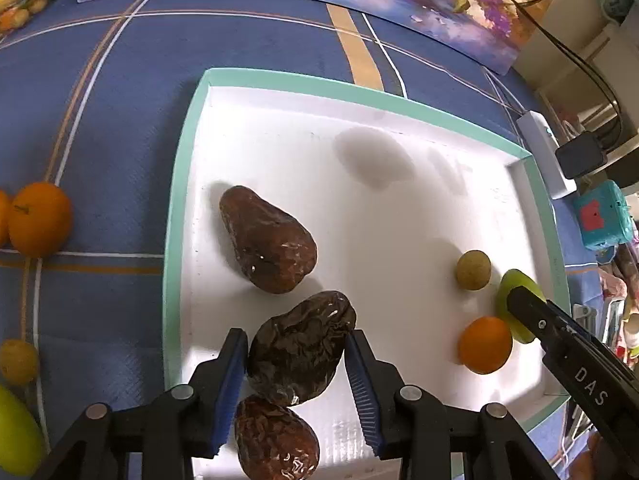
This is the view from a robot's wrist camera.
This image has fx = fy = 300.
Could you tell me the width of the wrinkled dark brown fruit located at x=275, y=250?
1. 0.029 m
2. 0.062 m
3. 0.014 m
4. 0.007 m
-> 1
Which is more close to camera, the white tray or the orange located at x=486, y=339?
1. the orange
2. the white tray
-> 1
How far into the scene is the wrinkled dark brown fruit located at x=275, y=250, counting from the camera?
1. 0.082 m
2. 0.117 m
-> 2
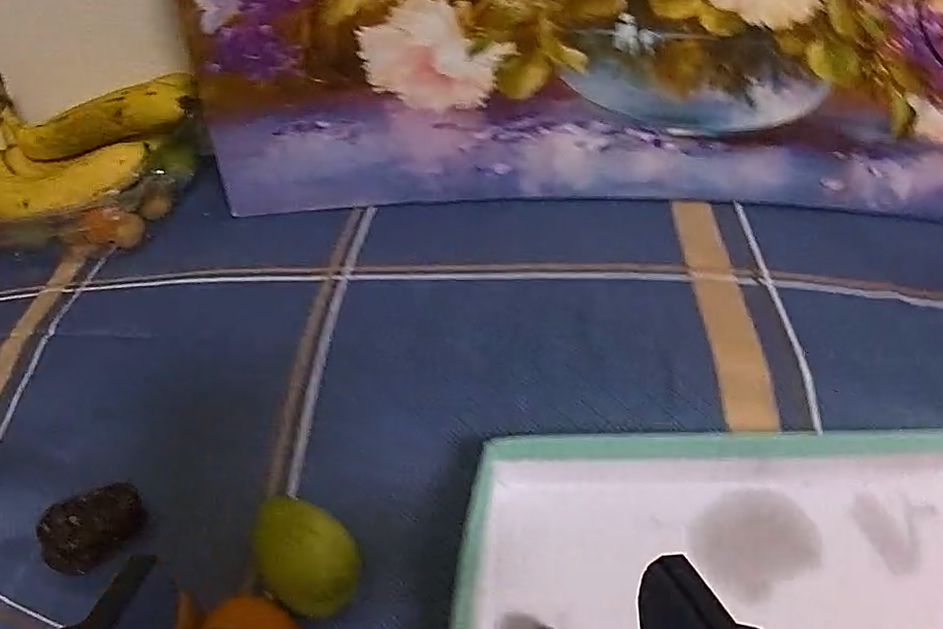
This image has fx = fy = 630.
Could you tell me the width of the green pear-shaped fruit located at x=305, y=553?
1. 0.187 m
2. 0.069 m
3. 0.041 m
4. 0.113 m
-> 3
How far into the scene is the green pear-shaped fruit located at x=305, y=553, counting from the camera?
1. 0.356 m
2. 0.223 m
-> 2
